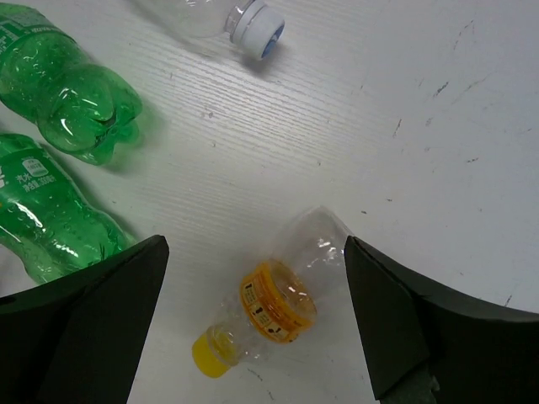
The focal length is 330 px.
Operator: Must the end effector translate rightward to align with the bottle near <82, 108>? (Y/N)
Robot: N
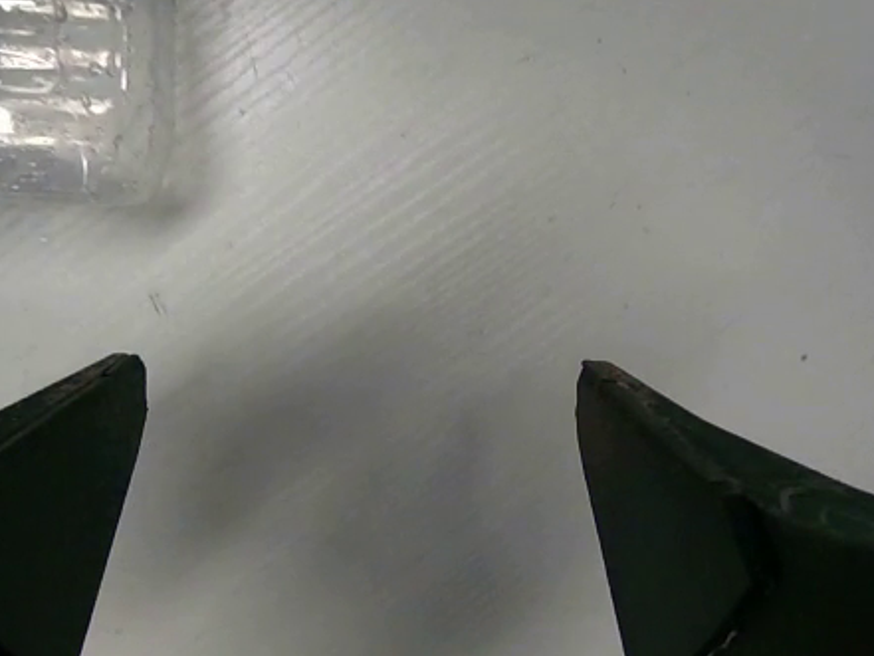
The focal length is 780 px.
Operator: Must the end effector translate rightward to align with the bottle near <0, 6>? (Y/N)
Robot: N
